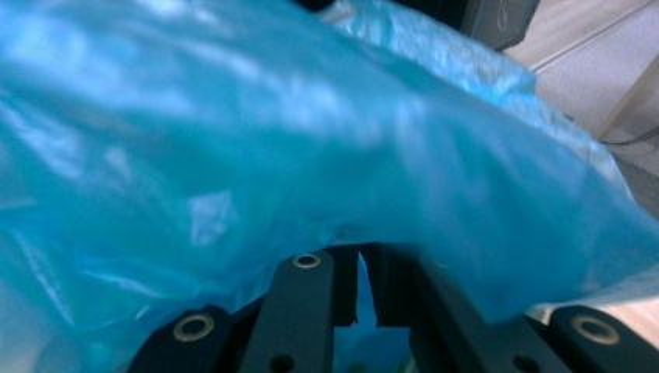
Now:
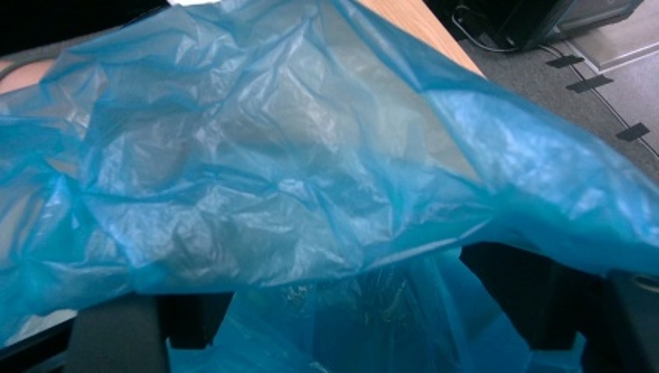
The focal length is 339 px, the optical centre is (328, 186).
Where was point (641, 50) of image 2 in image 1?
[544, 62]
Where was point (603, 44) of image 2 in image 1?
[513, 62]
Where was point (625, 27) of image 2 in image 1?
[526, 48]
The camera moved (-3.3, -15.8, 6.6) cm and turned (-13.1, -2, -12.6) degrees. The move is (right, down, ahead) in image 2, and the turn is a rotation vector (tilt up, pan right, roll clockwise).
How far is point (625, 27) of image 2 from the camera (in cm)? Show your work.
In image 1: (526, 48)
Lens distortion: small
Without the rotation = (526, 48) rotated by (13.1, 2, 12.6) degrees = (605, 0)
Parallax in y = 0 − 27 = -27 px
Pixels from centre = 0 − 186 = -186 px
Depth = (focal length × move down − pixels from centre × move ahead) / parallax = (339 × (-15.8) − (-186) × 6.6) / (-27) = (-5356.2 − (-1227.6)) / (-27) = -4128.6 / (-27) = 152.9 cm
